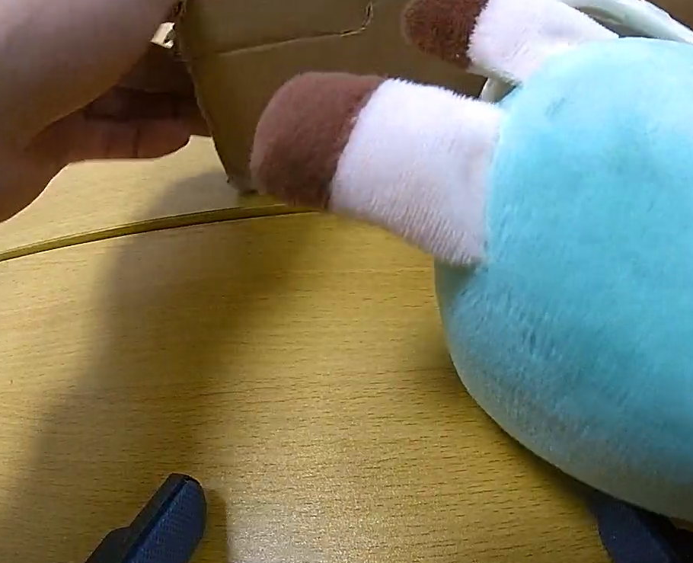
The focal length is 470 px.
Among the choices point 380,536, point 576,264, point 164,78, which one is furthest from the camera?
point 164,78

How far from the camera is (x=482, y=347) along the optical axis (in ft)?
0.271

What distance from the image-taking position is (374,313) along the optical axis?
0.149 m

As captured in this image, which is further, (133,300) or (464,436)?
(133,300)

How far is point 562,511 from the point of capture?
99 mm

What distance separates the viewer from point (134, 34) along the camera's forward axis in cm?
9.9

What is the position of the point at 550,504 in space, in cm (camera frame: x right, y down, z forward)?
(5.1, 5.6, 10.1)

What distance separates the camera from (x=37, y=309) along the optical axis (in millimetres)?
169

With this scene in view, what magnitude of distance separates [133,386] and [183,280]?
45 mm

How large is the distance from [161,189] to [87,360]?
0.097 meters

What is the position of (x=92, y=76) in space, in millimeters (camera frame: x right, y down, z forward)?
(-63, -52, 95)

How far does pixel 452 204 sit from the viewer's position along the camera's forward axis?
0.072m

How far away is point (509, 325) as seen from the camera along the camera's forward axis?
0.075m

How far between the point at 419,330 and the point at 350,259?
3.9 cm

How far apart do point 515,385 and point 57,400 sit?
0.147 metres

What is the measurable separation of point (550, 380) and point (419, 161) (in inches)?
1.66

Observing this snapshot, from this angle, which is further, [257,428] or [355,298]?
[355,298]

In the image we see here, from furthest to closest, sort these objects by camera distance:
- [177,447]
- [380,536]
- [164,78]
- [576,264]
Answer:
[164,78] → [177,447] → [380,536] → [576,264]

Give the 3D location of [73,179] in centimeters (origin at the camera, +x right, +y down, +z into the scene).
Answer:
(-16.1, -6.4, 23.8)

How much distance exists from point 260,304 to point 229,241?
38mm

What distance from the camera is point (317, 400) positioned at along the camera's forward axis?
130mm

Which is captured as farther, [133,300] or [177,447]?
[133,300]

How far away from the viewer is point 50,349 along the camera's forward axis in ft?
0.505
